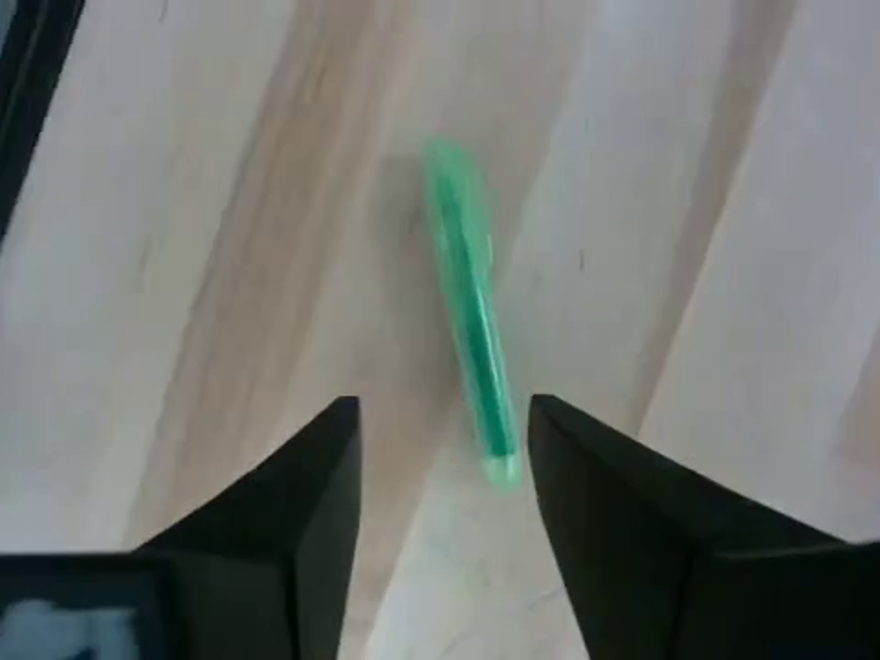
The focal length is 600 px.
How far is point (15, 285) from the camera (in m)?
0.172
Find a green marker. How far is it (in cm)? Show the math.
Pixel: (453, 182)
Endpoints: (448, 142), (492, 483)
Apparent span = sqrt((492 - 448)^2 + (483 - 142)^2) = 344 px
True span: about 8.9 cm
Distance = focal length * true span / apparent span = 600 * 8.9 / 344 = 15.5 cm
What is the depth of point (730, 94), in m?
0.148
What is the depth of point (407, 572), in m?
0.156
